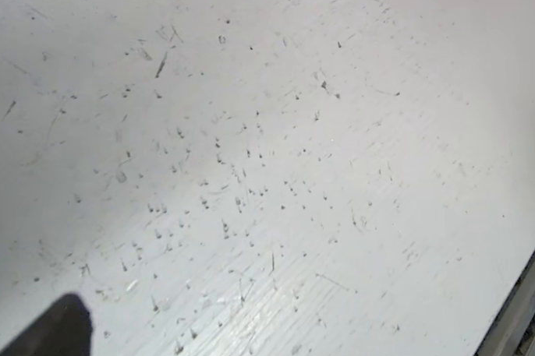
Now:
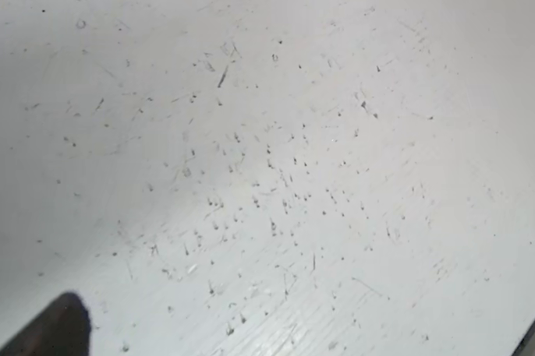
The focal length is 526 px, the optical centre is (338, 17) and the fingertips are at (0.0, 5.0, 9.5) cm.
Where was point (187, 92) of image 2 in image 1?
[119, 86]
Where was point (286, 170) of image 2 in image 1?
[239, 164]
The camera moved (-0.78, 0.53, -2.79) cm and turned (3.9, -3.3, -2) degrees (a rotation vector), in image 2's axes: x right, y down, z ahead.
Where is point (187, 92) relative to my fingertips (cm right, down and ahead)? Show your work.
Same point in image 1: (119, 86)
Lens distortion: small
Without the rotation = (119, 86) rotated by (-3.9, 3.3, 2) degrees = (149, 114)
Disparity in x = 149 - 187 = -38 px
Pixels from centre = 149 - 338 = -189 px
Depth = (focal length × move right - pixels from centre × move ahead) / disparity = (526 × (-0.78) - (-189) × (-2.79)) / (-38) = (-410.28 - 527.31) / (-38) = -937.59 / (-38) = 24.7 cm
Right of the camera ≈ -7.1 cm
Down from the camera ≈ 3.3 cm
Offset = (right, down, depth) - fingertips = (-7.1, 3.3, 24.7) - (0.0, 5.0, 9.5) = (-7.1, -1.7, 15.2) cm
Is that point where the fingertips would close? no
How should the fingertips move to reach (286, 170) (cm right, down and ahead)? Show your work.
Same point in image 1: (239, 164)
Lens distortion: small
Without the rotation = (239, 164) rotated by (-3.9, 3.3, 2) degrees = (263, 199)
Disparity in y = 199 - 170 = 29 px
Pixels from centre = 199 - 17 = 182 px
Depth = (focal length × move down - pixels from centre × move ahead) / disparity = (526 × 0.53 - 182 × (-2.79)) / 29 = (278.78 - (-507.78)) / 29 = 786.56 / 29 = 27.1 cm
Right of the camera ≈ -2.7 cm
Down from the camera ≈ 7.4 cm
Offset = (right, down, depth) - fingertips = (-2.7, 7.4, 27.1) - (0.0, 5.0, 9.5) = (-2.7, 2.4, 17.6) cm
Is that point where the fingertips would close? no
